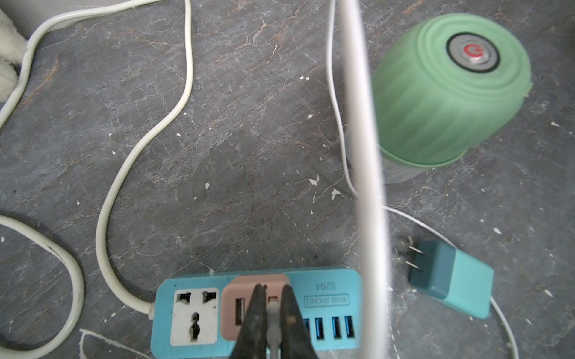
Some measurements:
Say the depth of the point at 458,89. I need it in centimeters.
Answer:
11
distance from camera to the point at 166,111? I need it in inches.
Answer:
9
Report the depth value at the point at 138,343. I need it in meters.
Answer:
0.17
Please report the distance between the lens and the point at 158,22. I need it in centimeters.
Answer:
28
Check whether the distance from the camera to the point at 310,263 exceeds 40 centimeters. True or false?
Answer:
False
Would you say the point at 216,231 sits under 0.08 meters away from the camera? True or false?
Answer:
False
